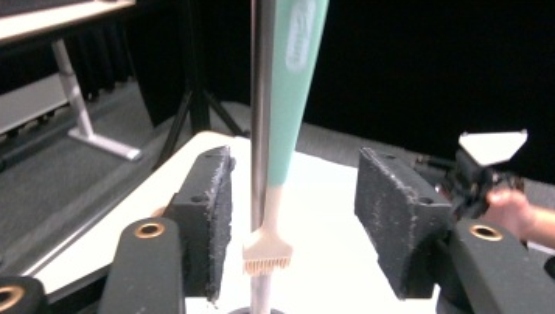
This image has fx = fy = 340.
Query: Can you tell how far pixel (x=473, y=76) is from the camera? A rough figure will do. Reply in plain English.
Result: 1.2 metres, roughly.
Query: Can you tell how far pixel (x=537, y=232) is from the camera? A rough figure will do. Reply in plain English.
Result: The depth is 0.5 metres.
Query: the depth at pixel (x=524, y=117)? A rough figure will do. Reply in plain English.
Result: 1.2 metres or so.
Query: Which object, pixel (x=339, y=187) or pixel (x=33, y=162), has more distance to the camera? Reply in plain English.
Result: Pixel (x=33, y=162) is deeper.
